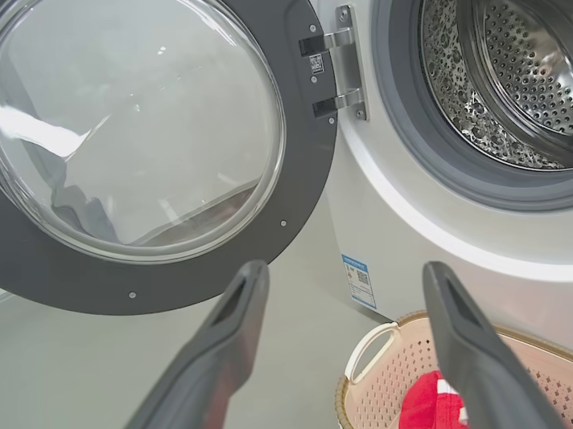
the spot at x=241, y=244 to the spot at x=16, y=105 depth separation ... 158 mm.
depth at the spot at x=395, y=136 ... 486 mm.
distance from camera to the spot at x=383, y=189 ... 527 mm.
